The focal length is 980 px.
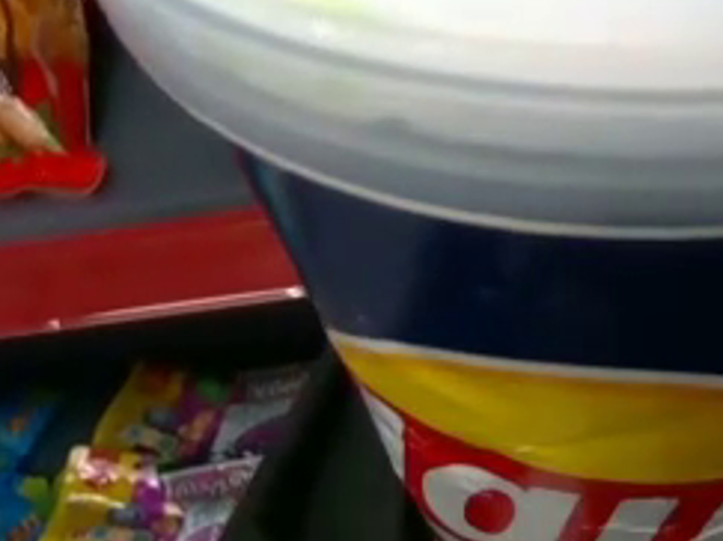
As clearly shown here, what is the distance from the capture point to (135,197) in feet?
1.40

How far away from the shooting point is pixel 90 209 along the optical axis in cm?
43.0

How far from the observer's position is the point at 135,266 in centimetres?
42.0

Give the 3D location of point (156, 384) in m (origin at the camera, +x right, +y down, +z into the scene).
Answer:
(-0.174, 0.103, 0.908)

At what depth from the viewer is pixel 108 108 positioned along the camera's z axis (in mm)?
480

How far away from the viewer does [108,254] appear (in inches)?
16.58

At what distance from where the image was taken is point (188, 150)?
441mm

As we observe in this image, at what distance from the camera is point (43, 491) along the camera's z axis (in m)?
0.88

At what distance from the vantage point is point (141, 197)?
42.7cm

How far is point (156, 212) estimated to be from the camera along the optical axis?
0.42 m
